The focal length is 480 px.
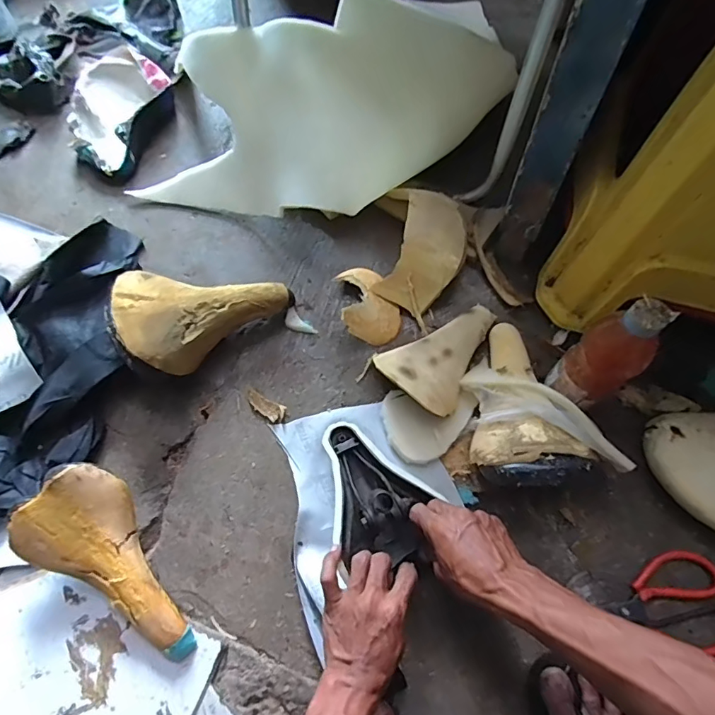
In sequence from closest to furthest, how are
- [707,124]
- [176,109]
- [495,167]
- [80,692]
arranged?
[707,124], [80,692], [495,167], [176,109]

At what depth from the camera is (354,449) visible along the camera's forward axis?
61.2 cm

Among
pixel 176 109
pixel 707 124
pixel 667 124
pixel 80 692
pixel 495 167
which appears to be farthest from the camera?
pixel 176 109

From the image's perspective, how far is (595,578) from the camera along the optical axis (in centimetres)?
56.6

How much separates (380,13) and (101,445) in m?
0.67

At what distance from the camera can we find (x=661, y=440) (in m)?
0.58

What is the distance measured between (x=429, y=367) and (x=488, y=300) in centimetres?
16.0

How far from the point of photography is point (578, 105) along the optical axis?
0.48 meters

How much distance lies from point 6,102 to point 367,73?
0.68 metres

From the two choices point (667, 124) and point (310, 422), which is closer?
point (667, 124)

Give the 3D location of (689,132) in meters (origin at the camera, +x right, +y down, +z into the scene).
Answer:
(0.285, -0.193, 0.425)

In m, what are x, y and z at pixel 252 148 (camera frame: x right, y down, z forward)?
(-0.154, -0.304, 0.705)

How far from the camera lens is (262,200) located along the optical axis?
71.6cm

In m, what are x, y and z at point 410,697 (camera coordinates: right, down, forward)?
(0.059, 0.383, 0.525)

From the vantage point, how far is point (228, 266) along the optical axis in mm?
733

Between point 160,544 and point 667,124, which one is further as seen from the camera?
point 160,544

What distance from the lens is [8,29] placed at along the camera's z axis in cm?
91.0

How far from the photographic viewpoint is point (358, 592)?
49.0cm

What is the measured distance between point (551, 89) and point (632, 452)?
43.3 centimetres

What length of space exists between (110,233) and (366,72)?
17.79 inches

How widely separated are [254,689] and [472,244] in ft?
2.10

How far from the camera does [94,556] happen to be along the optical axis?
0.54 metres

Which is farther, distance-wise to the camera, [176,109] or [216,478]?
[176,109]
